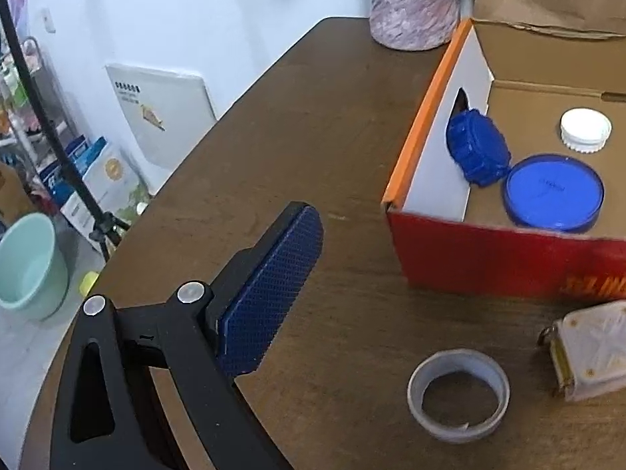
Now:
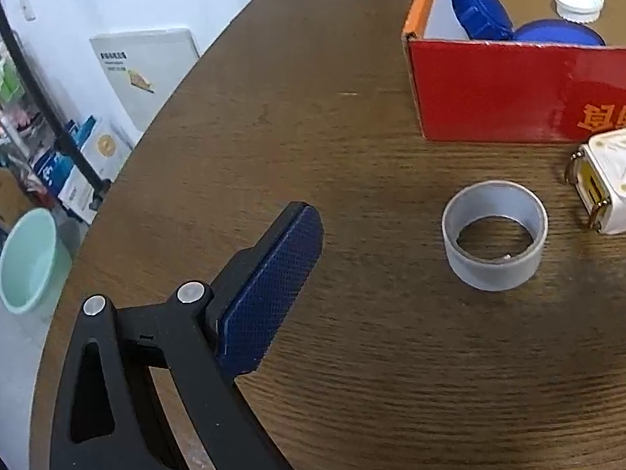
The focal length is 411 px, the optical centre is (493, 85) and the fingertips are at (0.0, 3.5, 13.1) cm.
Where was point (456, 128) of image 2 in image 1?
[436, 283]
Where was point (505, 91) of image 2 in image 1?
[485, 263]
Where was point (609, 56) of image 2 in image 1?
[592, 244]
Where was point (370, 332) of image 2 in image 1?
[336, 460]
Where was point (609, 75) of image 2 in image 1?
[591, 257]
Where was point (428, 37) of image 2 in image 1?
[408, 208]
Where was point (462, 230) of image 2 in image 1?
[428, 386]
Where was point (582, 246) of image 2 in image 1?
[545, 409]
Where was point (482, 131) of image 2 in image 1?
[462, 287]
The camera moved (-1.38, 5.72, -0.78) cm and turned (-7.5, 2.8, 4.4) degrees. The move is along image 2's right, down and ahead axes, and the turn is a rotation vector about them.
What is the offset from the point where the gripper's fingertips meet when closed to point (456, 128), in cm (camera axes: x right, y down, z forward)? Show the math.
Same point in image 1: (436, 283)
Lens distortion: too large to triangulate
Estimated depth ≈ 22.2 cm
Right of the camera = (x − centre x) × depth ÷ focal length = (456 − 493) × 22.2 ÷ 411 = -2.0 cm
Down from the camera = (y − centre y) × depth ÷ focal length = (128 − 85) × 22.2 ÷ 411 = 2.3 cm
Offset = (right, down, depth) − fingertips = (-2.0, 2.3, 22.2) − (0.0, 3.5, 13.1) = (-2.0, -1.2, 9.1) cm
Would closing now pinch that exact spot? no
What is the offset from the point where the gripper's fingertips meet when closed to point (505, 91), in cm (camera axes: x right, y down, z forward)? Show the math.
Same point in image 1: (485, 263)
Lens distortion: too large to triangulate
Estimated depth ≈ 20.1 cm
Right of the camera = (x − centre x) × depth ÷ focal length = (505 − 493) × 20.1 ÷ 411 = 0.6 cm
Down from the camera = (y − centre y) × depth ÷ focal length = (91 − 85) × 20.1 ÷ 411 = 0.3 cm
Offset = (right, down, depth) − fingertips = (0.6, 0.3, 20.1) − (0.0, 3.5, 13.1) = (0.6, -3.2, 7.0) cm
Would closing now pinch that exact spot? no
